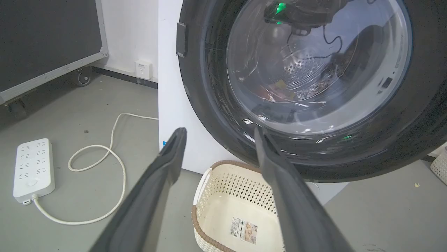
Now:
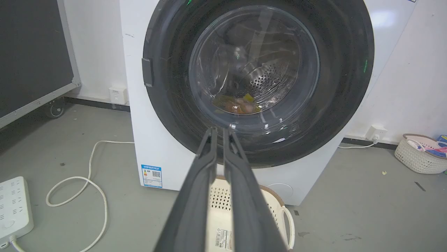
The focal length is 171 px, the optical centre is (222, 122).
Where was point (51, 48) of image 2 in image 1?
[82, 14]
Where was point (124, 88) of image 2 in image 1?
[150, 62]
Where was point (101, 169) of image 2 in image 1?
[122, 141]
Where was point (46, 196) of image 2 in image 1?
[68, 161]
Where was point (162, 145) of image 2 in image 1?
[186, 123]
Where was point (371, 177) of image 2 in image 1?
[401, 188]
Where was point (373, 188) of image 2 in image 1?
[403, 199]
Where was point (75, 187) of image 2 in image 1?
[97, 155]
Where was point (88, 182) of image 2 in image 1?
[109, 152]
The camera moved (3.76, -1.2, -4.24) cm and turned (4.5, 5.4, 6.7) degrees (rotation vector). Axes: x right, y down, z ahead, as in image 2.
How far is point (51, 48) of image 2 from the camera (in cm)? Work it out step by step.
In image 1: (82, 14)
Lens distortion: too large to triangulate
Depth by eye ≈ 79.8 cm
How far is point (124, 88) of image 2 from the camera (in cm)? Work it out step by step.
In image 1: (150, 62)
Lens distortion: small
Without the rotation = (150, 62) rotated by (-4.5, -5.4, -6.7) degrees = (126, 84)
Shift in y = 84 - 88 = -4 px, too small to triangulate
Depth by eye ≈ 103.3 cm
